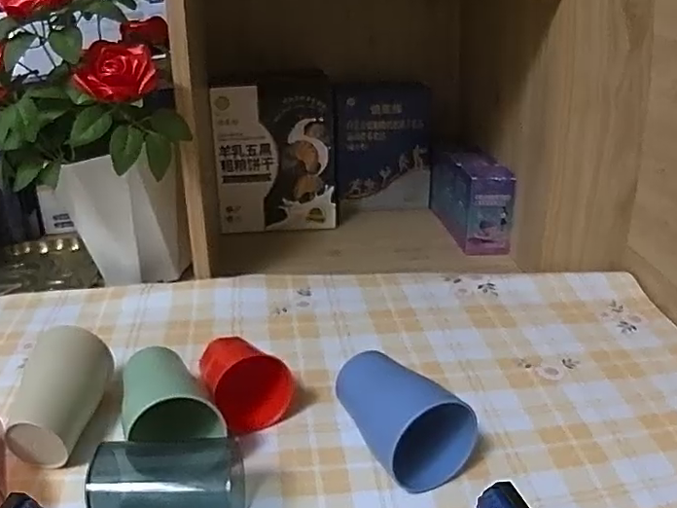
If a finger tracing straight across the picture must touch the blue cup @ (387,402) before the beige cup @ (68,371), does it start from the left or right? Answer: Right.
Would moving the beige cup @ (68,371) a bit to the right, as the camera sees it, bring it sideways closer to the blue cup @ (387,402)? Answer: Yes.
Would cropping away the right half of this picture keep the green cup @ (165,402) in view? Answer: Yes.
